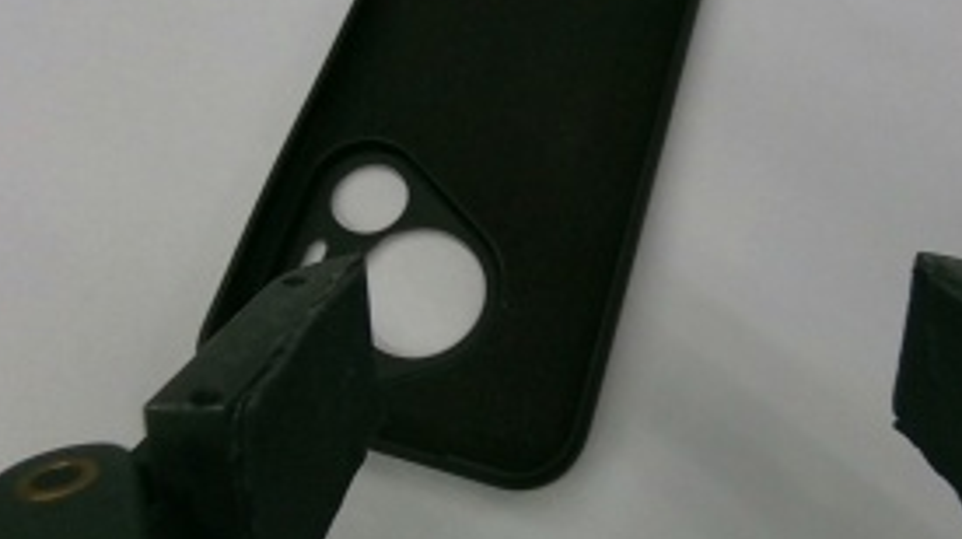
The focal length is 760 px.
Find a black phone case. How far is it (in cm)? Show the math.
Location: (494, 89)
Edges: (313, 88), (652, 176)
Size in pixels = √((652 - 313)² + (176 - 88)²) = 350 px
Actual size ≈ 8.2 cm
Depth = focal length · actual size / size in pixels = 760 · 8.2 / 350 = 17.8 cm
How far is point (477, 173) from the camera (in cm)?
17.3
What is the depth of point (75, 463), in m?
0.067
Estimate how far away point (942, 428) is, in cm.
8.9
